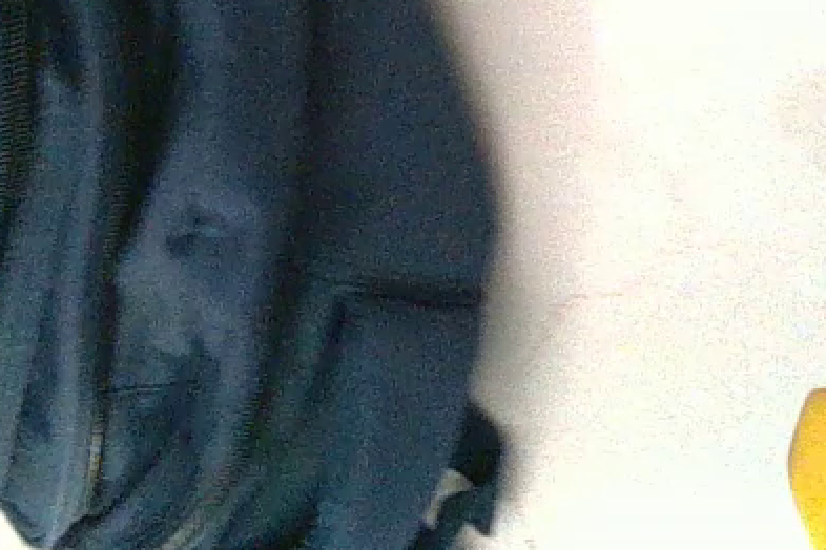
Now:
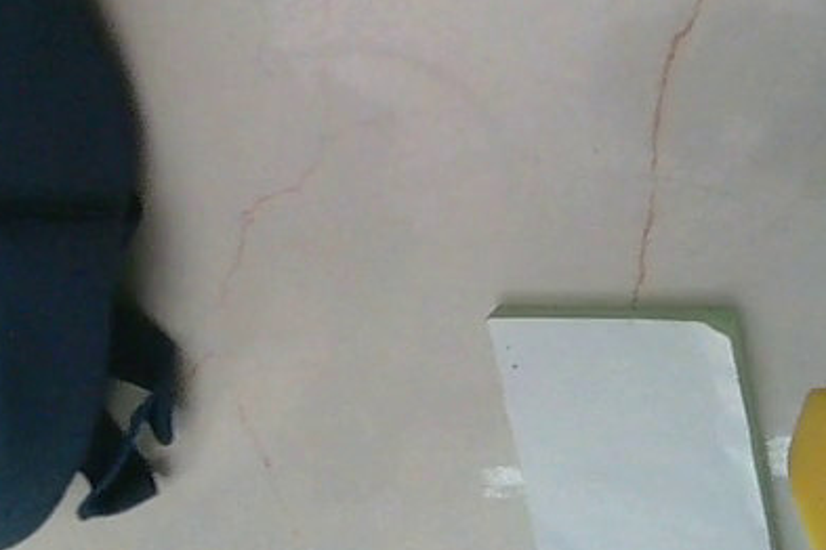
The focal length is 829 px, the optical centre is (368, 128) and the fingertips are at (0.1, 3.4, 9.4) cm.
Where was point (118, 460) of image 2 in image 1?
[427, 542]
